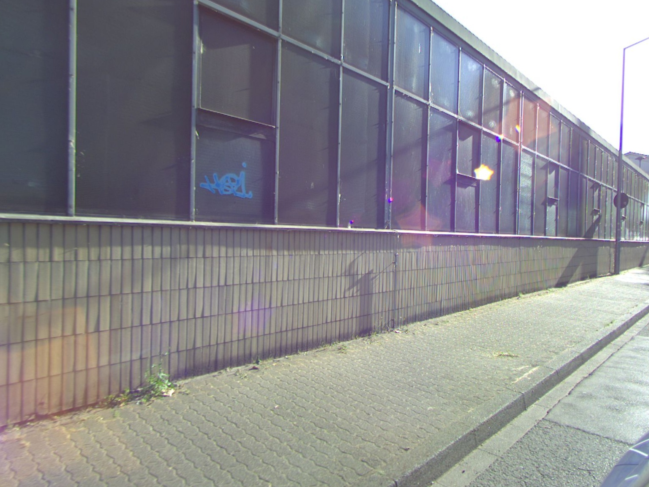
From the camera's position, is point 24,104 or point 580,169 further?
point 580,169

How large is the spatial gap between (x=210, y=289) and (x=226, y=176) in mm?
1030

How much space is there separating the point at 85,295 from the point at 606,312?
848cm

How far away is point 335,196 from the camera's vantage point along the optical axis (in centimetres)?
512

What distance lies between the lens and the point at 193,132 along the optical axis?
12.0 feet

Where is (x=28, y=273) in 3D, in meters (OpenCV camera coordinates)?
(-1.97, 0.19, 2.71)

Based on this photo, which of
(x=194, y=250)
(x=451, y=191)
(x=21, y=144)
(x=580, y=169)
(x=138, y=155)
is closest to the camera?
(x=21, y=144)

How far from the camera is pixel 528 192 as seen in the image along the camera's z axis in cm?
985

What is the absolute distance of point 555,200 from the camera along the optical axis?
447 inches

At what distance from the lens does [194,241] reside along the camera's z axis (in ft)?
11.8

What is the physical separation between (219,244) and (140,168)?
3.01 feet

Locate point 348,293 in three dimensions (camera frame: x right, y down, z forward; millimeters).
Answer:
(285, 586, 5147)

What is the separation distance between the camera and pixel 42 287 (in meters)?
2.77

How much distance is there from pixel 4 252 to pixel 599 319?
8.18 meters

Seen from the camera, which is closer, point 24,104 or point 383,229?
point 24,104

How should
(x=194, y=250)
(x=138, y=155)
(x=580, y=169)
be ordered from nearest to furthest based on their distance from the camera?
(x=138, y=155)
(x=194, y=250)
(x=580, y=169)

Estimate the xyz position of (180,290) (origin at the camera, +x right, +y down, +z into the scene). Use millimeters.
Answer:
(-1230, 383, 3525)

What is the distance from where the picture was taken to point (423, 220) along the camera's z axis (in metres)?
6.52

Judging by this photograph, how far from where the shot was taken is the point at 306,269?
15.1 ft

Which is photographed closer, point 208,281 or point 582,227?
point 208,281

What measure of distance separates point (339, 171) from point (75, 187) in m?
2.90

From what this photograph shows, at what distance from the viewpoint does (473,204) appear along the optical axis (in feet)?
26.1

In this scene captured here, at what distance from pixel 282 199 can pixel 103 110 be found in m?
1.91
